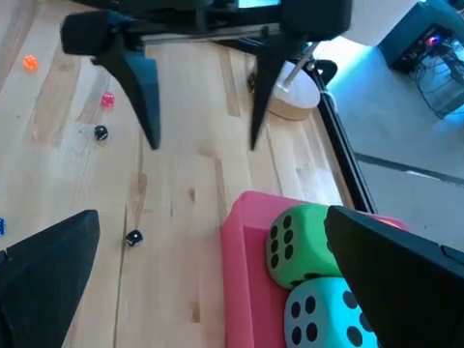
Input: If the image were flipped top-to-bottom, would the teal die at <326, 323> lie to the left or right of the small black die at <135, 237>?
Output: Right.
Input: If the arm adds an item to the left end of the row formed by the small black die at <135, 237> and the teal die at <326, 323>, which one does it go next to, the small black die at <135, 237> or the teal die at <326, 323>?
Output: The small black die.
Input: If pixels are streamed from the bottom row upward, does the teal die at <326, 323> arrive before the small black die at <135, 237>?
Output: Yes.
Input: Once the picture is rotated 180 degrees, which would have the larger top-origin y pixel value, the teal die at <326, 323> or the small black die at <135, 237>?
Output: The small black die.
